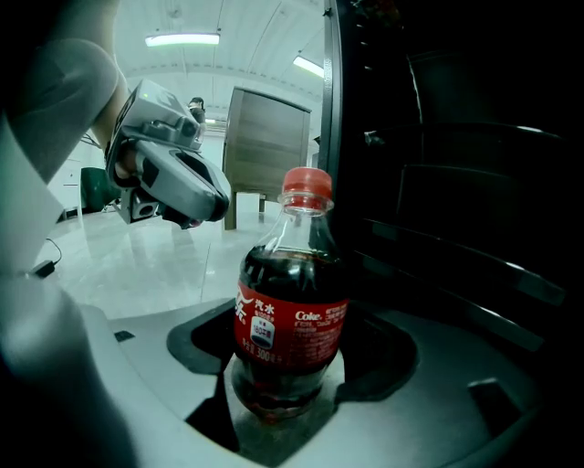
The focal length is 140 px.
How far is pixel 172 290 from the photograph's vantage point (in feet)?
0.673

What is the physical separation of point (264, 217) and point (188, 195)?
1076 millimetres

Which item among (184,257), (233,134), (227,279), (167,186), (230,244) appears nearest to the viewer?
(167,186)

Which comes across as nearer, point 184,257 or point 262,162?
point 184,257

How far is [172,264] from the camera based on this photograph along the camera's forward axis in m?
0.287

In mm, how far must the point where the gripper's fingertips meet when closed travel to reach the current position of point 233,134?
736

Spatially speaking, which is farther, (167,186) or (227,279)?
(227,279)

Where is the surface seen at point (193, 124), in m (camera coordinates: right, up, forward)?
(-0.111, 0.121, 0.112)

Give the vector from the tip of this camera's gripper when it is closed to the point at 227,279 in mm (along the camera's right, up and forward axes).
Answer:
(-131, -48, 165)

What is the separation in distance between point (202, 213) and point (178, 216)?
0.252ft

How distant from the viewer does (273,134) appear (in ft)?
2.101

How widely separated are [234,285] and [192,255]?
0.685 feet

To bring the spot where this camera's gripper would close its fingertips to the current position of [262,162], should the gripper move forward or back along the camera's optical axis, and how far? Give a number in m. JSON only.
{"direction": "forward", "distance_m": 0.550}

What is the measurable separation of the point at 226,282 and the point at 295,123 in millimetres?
851

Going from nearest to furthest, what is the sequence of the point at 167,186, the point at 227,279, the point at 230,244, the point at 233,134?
the point at 167,186 < the point at 227,279 < the point at 230,244 < the point at 233,134

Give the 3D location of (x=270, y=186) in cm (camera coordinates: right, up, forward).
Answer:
(-11.6, 24.7, 71.4)

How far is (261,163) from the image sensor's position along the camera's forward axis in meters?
0.657

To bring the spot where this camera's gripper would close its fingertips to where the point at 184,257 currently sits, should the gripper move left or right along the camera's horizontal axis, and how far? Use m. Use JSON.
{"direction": "left", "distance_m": 0.303}

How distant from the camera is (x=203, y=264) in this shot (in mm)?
315

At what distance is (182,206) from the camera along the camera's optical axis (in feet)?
0.274

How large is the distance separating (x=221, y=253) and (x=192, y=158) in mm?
322

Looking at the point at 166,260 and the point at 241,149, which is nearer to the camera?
the point at 166,260

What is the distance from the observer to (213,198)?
3.59 inches

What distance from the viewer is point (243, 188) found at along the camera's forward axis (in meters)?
0.649

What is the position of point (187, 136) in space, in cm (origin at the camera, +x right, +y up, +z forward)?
(-11.9, 10.8, 11.5)

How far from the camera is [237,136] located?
56.3 cm

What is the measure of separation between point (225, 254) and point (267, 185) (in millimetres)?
453
